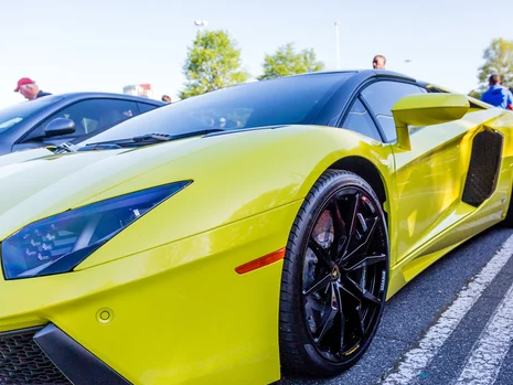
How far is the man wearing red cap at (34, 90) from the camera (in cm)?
528.9
